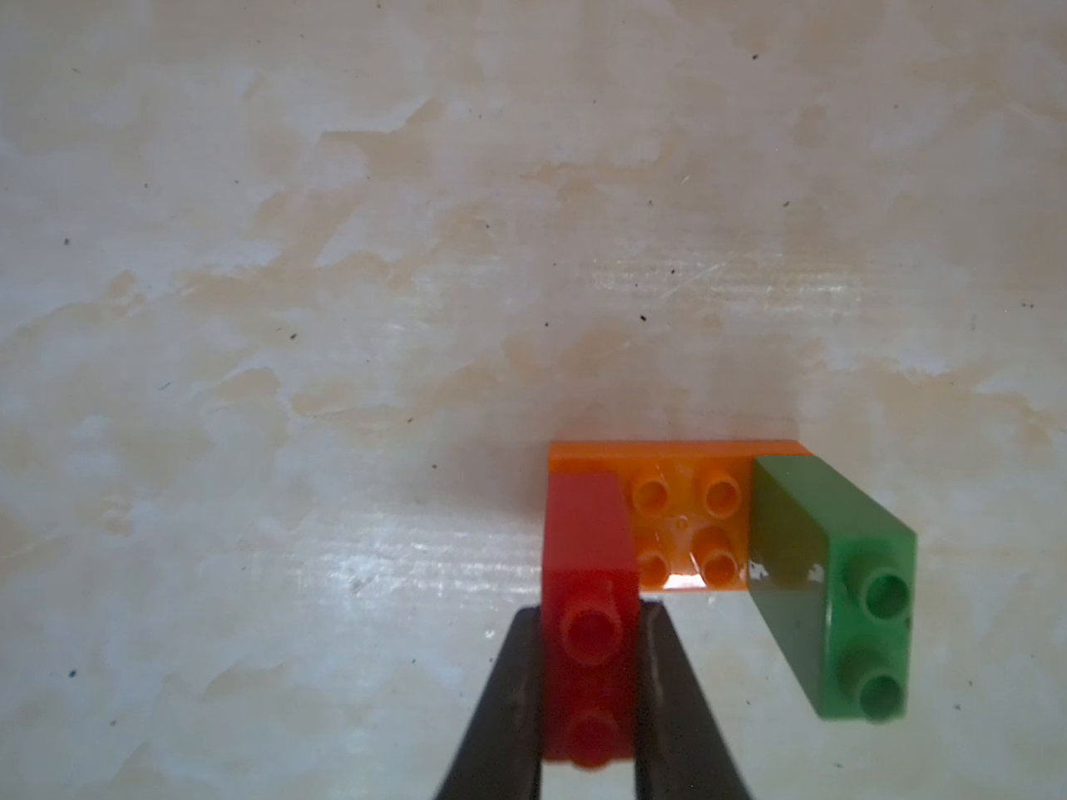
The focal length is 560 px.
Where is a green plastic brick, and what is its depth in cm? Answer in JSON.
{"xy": [831, 545], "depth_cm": 9.5}
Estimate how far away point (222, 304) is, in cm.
13.4
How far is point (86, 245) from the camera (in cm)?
13.1
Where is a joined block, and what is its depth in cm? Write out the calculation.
Location: (587, 559)
Endpoints: (541, 619), (638, 619)
Size in the image = 638 - 541 = 97 px
Real size ≈ 1.3 cm
Distance = focal length * real size / size in the image = 560 * 1.3 / 97 = 7.5 cm
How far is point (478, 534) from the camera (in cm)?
14.1
